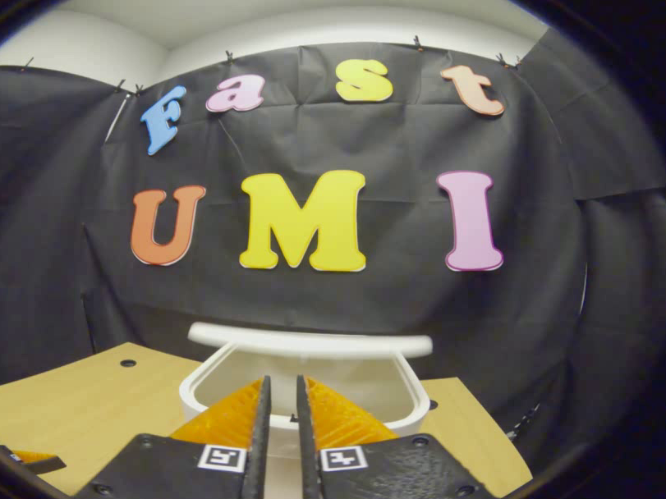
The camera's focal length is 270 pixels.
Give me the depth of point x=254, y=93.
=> Maybe 0.761 m.
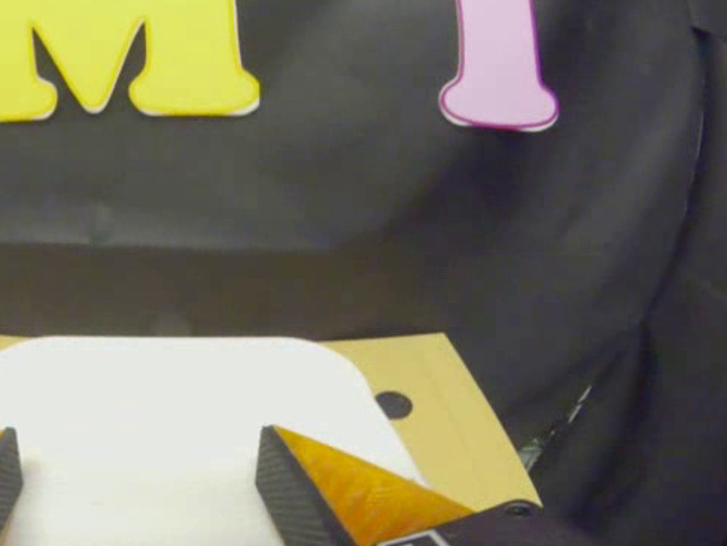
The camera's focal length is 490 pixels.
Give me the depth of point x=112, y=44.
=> Maybe 0.412 m.
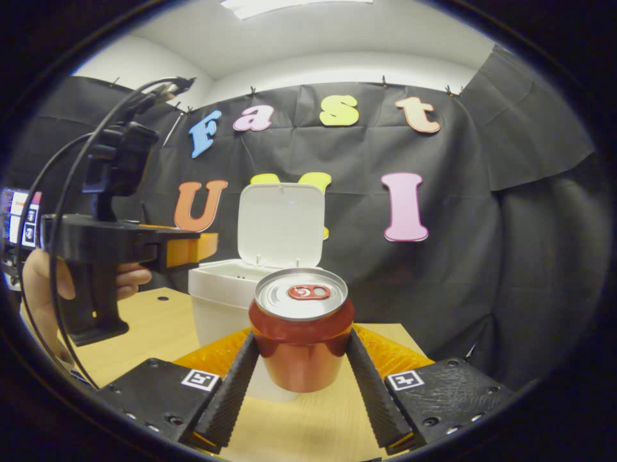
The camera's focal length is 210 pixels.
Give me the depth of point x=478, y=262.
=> Maybe 0.598 m.
